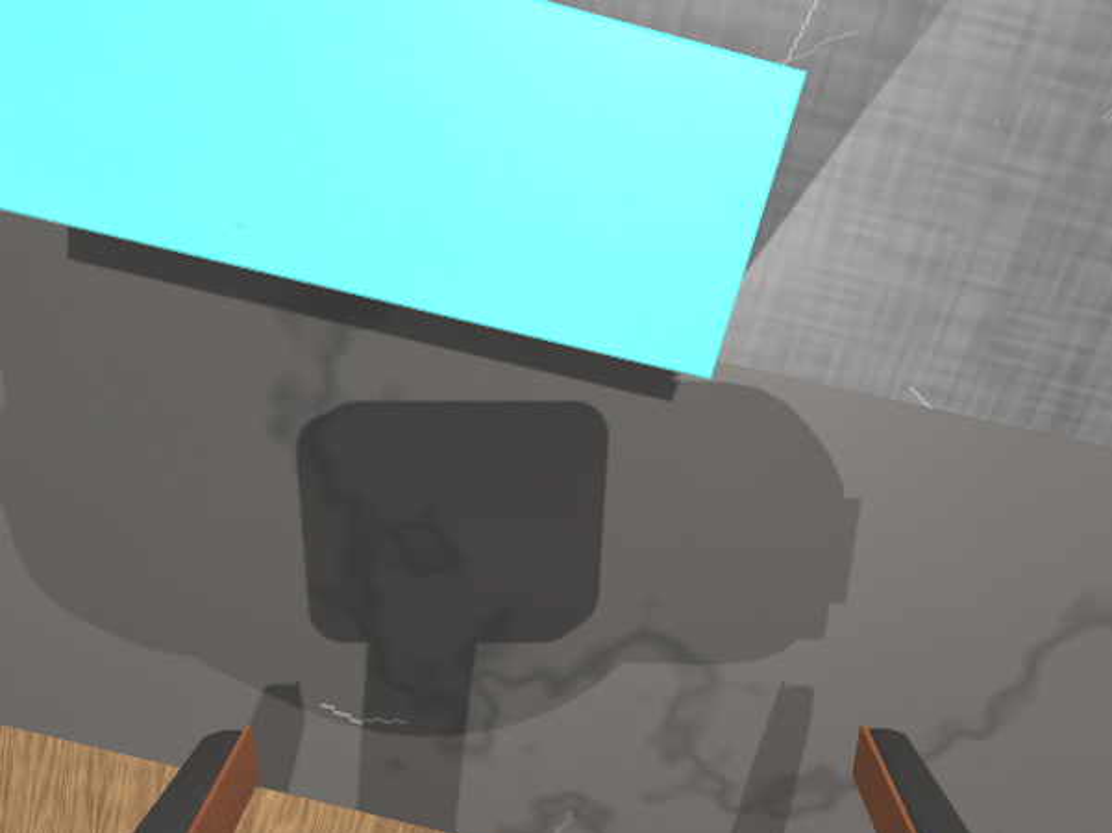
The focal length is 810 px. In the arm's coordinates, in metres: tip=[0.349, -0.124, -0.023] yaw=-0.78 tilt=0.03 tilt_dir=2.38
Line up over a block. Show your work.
Block: pixel (409, 154)
Going straight down, the gripper lands at: (566, 626)
Gap right in the image ≈ -0.014 m
Gap up in the image ≈ 0.067 m
Image right, in the arm's axes = (cos(yaw), sin(yaw)) = (cos(-0.78), sin(-0.78)) = (0.711, -0.703)
Image up, in the arm's axes = (-sin(yaw), cos(yaw)) = (0.703, 0.711)
Move = gap right × image right + gap up × image up = -0.014 × (0.711, -0.703) + 0.067 × (0.703, 0.711) = (0.037, 0.057) m
New position = tip + move = (0.349, -0.124) + (0.037, 0.057) = (0.386, -0.067) m
Length of the move = √(0.037² + 0.057²) = 0.068 m
Lined up before the move (within 0.02 m)? 0.068 ≥ 0.02, so no
